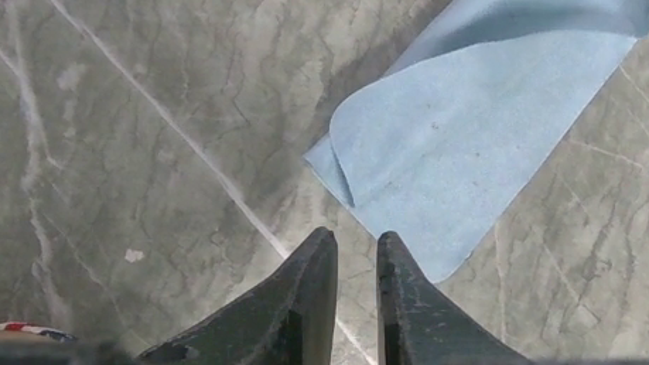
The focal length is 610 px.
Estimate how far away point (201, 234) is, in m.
0.186
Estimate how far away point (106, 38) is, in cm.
17.6
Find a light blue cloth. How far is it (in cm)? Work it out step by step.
Position in the image: (437, 143)
Endpoints: (437, 17), (559, 139)
Span in the image = √((559 − 437)² + (139 − 17)²) = 173 px
True span ≈ 6.4 cm
Distance = focal length × true span / span in the image = 610 × 6.4 / 173 = 22.6 cm
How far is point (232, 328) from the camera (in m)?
0.085
